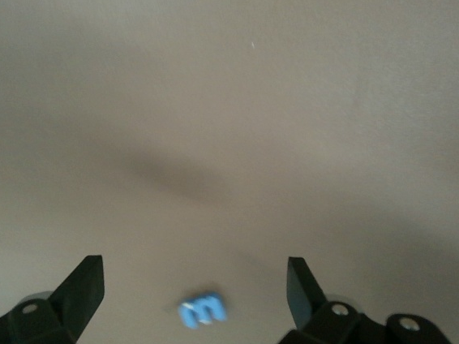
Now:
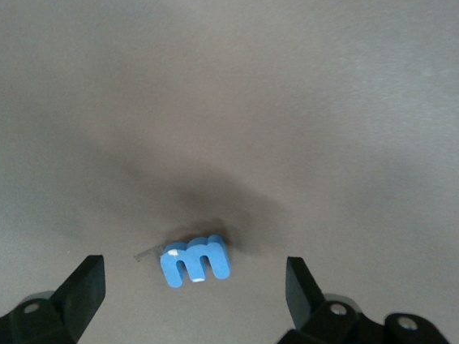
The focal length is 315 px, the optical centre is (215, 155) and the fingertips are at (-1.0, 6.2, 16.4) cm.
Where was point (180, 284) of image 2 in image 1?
[193, 325]
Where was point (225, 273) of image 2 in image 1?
[222, 317]
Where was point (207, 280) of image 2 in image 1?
[213, 322]
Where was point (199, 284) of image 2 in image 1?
[208, 326]
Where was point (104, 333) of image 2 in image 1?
out of view
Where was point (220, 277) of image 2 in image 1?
[220, 320]
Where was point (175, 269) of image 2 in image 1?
[188, 315]
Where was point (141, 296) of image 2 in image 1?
[168, 335]
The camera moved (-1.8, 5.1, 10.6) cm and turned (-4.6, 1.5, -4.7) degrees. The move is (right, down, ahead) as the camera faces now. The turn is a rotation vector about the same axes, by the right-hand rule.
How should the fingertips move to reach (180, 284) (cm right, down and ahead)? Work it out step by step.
Match in image 1: (193, 325)
Lens distortion: small
With the camera's turn undone = (193, 325) rotated by (4.6, -1.5, 4.7) degrees = (173, 291)
Disparity in x = 173 - 180 = -7 px, too small to triangulate
Estimated depth ~ 17.7 cm
Right of the camera = (x - centre x) * depth / focal length = (180 - 215) * 17.7 / 315 = -2.0 cm
Down from the camera = (y - centre y) * depth / focal length = (284 - 155) * 17.7 / 315 = 7.2 cm
From the fingertips = (right, down, depth) - fingertips = (-2.0, 7.2, 17.7) - (-1.0, 6.2, 16.4) = (-1.0, 1.0, 1.3) cm
Would closing now pinch that exact spot? maybe
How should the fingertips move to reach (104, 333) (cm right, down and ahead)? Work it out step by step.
Match in image 1: out of view, so can't triangulate
Estimated depth ~ 20.1 cm
Right of the camera = (x - centre x) * depth / focal length = (104 - 215) * 20.1 / 315 = -7.1 cm
Down from the camera = (y - centre y) * depth / focal length = (333 - 155) * 20.1 / 315 = 11.4 cm
From the fingertips = (right, down, depth) - fingertips = (-7.1, 11.4, 20.1) - (-1.0, 6.2, 16.4) = (-6.1, 5.2, 3.7) cm
Would closing now pinch that exact spot? no
